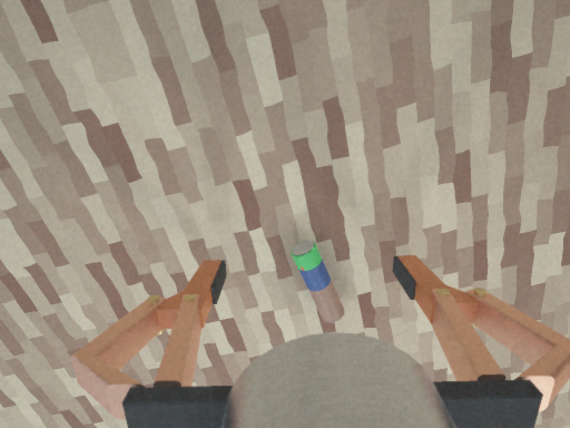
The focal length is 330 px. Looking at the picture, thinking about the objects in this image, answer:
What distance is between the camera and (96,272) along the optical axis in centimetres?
19.2

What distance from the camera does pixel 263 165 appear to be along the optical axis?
0.549 ft

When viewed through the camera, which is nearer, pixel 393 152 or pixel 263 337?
pixel 393 152

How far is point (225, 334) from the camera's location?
213 mm

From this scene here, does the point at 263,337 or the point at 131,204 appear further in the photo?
the point at 263,337

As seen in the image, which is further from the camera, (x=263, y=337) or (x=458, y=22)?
(x=263, y=337)

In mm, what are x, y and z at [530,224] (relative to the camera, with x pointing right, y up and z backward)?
(137, -6, -185)

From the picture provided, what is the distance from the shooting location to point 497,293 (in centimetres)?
20.4

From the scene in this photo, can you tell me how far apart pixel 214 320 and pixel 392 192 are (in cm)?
13.2

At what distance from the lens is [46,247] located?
18.4 cm

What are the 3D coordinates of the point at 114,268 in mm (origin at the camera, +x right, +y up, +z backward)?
(-99, -31, -191)

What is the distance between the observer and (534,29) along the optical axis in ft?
0.474

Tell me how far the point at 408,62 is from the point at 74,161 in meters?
0.166

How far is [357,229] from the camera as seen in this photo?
183 millimetres

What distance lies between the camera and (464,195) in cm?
17.6

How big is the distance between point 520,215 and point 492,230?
1.6 centimetres

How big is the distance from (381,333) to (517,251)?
0.310 feet
